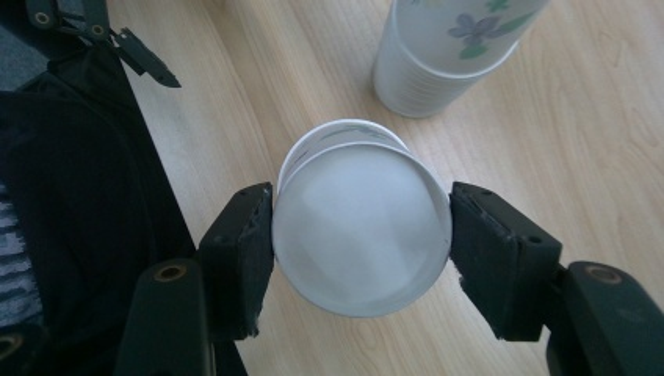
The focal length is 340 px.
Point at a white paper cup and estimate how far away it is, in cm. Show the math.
Position in the image: (362, 218)
Edge pixels: (274, 217), (450, 217)
Size in the image = 450 − 274 = 176 px
True size ≈ 4.8 cm
Depth = focal length × true size ÷ size in the image = 340 × 4.8 ÷ 176 = 9.3 cm
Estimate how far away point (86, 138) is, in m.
0.34
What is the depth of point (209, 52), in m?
0.29
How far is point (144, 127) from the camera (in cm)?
37.4
